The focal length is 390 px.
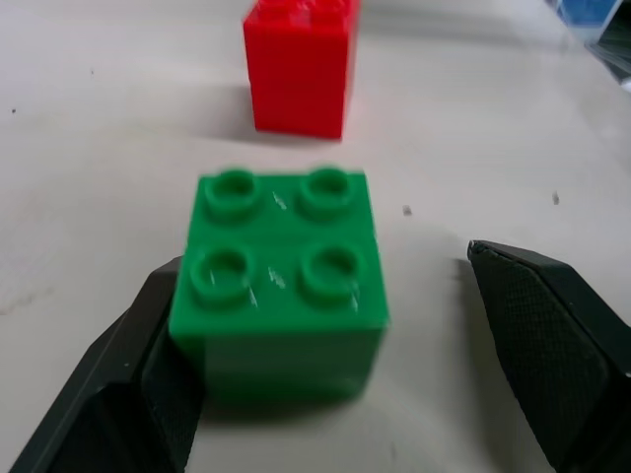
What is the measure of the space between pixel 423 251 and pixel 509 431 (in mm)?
46

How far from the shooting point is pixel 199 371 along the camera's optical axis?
69 millimetres

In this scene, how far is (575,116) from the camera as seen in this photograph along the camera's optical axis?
0.145m

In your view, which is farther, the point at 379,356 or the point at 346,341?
the point at 379,356

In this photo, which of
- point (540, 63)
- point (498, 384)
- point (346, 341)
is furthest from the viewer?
point (540, 63)

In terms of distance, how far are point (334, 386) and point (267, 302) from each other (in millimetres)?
26

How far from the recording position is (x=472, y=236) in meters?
0.108

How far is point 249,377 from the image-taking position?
70 mm

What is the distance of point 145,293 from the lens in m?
0.075

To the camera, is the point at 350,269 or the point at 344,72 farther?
the point at 344,72

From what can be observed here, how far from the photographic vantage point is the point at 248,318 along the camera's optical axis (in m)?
0.060

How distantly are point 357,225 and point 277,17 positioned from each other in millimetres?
74

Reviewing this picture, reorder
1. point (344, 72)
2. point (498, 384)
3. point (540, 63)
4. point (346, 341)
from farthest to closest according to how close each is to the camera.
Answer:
point (540, 63) > point (344, 72) > point (498, 384) > point (346, 341)

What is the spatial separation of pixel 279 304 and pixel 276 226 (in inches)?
0.61

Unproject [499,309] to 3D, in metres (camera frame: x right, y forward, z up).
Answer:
(0.041, 0.086, -0.016)

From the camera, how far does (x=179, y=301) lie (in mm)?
62

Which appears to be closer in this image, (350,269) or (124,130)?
(350,269)

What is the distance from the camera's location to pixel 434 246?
0.107m

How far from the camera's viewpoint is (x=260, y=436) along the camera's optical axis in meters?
0.076

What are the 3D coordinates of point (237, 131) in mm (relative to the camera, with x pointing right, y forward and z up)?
(-28, 137, 38)

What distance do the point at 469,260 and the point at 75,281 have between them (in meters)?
0.102

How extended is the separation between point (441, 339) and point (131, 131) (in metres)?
0.121

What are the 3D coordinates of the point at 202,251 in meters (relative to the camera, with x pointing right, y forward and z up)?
(-0.019, 0.064, -0.002)
